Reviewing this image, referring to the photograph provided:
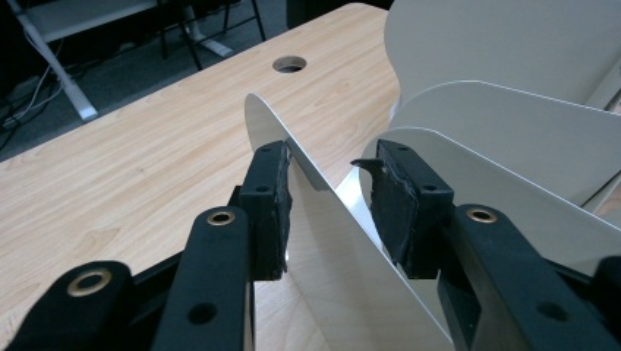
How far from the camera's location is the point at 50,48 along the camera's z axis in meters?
1.442

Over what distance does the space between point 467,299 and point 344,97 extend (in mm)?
351

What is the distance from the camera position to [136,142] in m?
0.357

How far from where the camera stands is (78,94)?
1.535 metres

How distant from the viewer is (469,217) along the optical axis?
7.3cm

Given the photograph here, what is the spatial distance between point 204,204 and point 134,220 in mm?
63

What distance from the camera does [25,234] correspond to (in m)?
0.280

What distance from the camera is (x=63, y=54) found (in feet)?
5.255

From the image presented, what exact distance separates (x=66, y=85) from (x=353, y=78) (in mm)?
1710

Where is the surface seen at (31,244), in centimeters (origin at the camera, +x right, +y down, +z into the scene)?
(-24.0, 6.1, 27.2)

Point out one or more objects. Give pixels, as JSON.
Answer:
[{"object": "white rack", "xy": [513, 125]}]

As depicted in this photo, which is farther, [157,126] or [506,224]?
[157,126]

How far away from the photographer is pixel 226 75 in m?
0.446

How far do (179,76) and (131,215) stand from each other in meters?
1.535

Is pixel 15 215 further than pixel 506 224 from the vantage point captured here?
Yes

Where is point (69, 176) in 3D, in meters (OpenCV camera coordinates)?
(-0.248, 0.001, 0.325)

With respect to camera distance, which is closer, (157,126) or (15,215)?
(15,215)

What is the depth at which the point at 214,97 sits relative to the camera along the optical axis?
410mm
